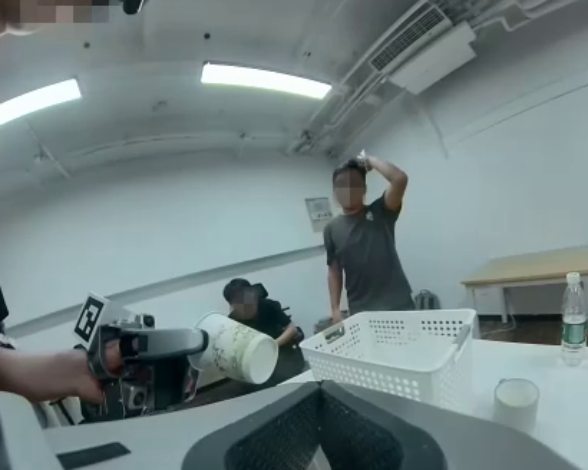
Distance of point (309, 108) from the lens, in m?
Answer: 3.01
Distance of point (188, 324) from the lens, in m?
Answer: 2.47
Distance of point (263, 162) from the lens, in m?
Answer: 3.41
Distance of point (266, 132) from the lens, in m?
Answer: 2.96
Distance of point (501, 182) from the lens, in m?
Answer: 1.70
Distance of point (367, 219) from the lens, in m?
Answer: 1.12
